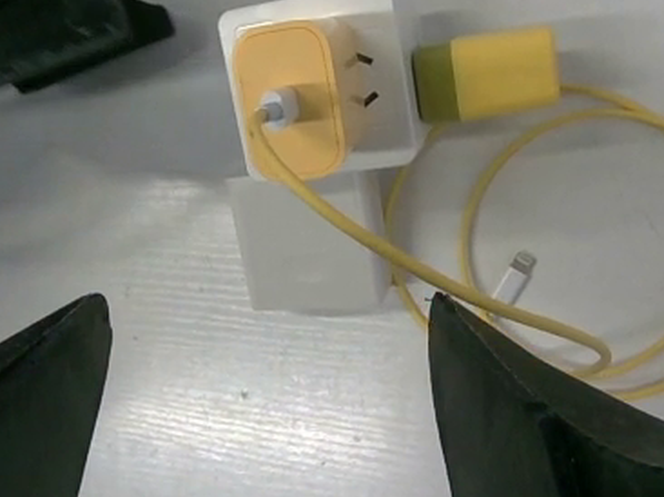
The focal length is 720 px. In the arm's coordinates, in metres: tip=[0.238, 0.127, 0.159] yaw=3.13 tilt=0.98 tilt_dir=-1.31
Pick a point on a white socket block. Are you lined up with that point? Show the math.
White socket block: pixel (378, 11)
Going straight down, the gripper lands at: (419, 288)
Gap right in the image: about 0.004 m
Gap up in the image: about 0.088 m
Image right, in the arm's axes = (cos(yaw), sin(yaw)) = (cos(3.13), sin(3.13)) = (-1.000, 0.012)
Image up, in the arm's axes = (-sin(yaw), cos(yaw)) = (-0.012, -1.000)
Move = gap right * image right + gap up * image up = 0.004 * (-1.000, 0.012) + 0.088 * (-0.012, -1.000) = (-0.005, -0.088) m
Target = tip + move = (0.238, 0.127) + (-0.005, -0.088) = (0.233, 0.039) m
Distance to move = sqrt((-0.005)^2 + (-0.088)^2) = 0.088 m
Lined up (within 0.02 m)? 0.088 >= 0.02, so no
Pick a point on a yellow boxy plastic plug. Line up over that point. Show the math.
Yellow boxy plastic plug: pixel (499, 73)
Going straight down, the gripper lands at: (419, 288)
Gap right in the image: about 0.038 m
Gap up in the image: about 0.071 m
Image right, in the arm's axes = (cos(yaw), sin(yaw)) = (cos(3.13), sin(3.13)) = (-1.000, 0.012)
Image up, in the arm's axes = (-sin(yaw), cos(yaw)) = (-0.012, -1.000)
Move = gap right * image right + gap up * image up = 0.038 * (-1.000, 0.012) + 0.071 * (-0.012, -1.000) = (-0.039, -0.071) m
Target = tip + move = (0.238, 0.127) + (-0.039, -0.071) = (0.199, 0.056) m
Distance to move = sqrt((-0.039)^2 + (-0.071)^2) = 0.081 m
Already lined up (within 0.02 m)? 0.081 >= 0.02, so no
